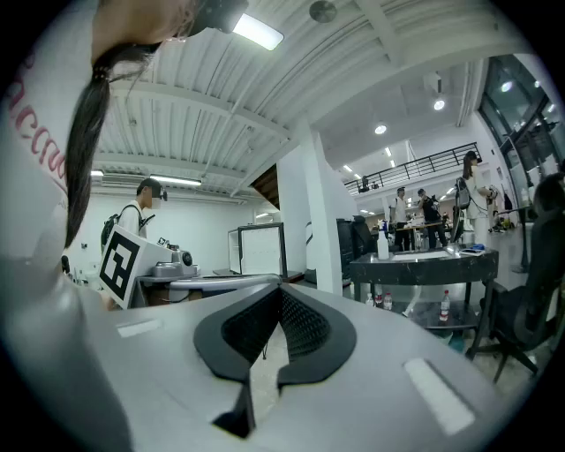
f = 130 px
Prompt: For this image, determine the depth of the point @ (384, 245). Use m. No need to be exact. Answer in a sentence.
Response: The camera sees the point @ (384, 245) at a depth of 0.8 m.

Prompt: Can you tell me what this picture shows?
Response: A fisheye view from a gripper over a grey surface in a bright white workshop, with several people, dark tables, a black office chair and an upper level with a railing.

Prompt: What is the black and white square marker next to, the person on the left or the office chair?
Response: The person on the left

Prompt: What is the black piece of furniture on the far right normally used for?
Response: Sitting on

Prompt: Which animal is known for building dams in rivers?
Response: The beaver

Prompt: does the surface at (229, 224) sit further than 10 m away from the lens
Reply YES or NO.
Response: NO

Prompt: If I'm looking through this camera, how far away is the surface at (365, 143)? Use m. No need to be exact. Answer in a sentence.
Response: Judging by eye, the surface at (365, 143) is 5.5 m from the camera.

